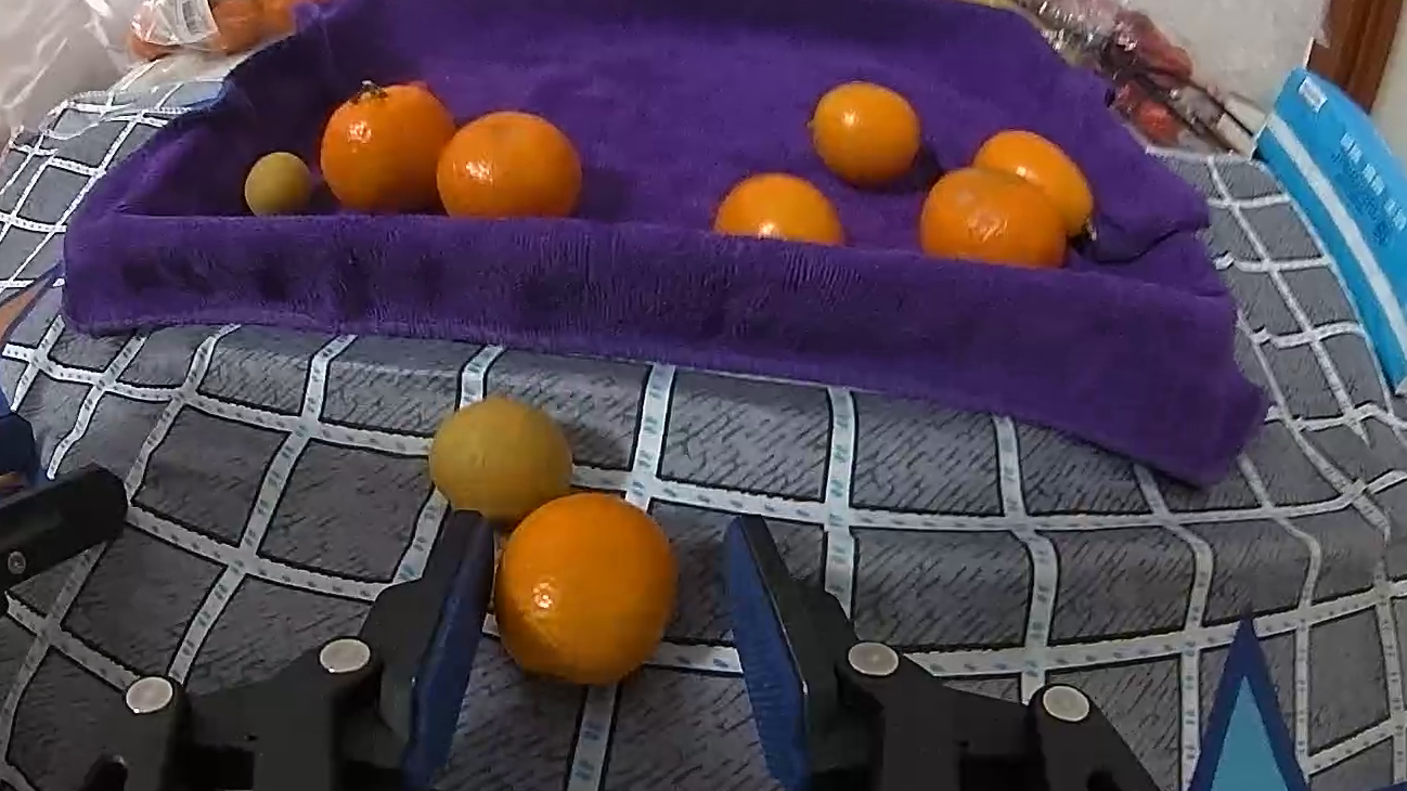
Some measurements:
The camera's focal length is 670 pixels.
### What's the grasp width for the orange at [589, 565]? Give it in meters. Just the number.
0.030

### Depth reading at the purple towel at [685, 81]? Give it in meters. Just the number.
0.255

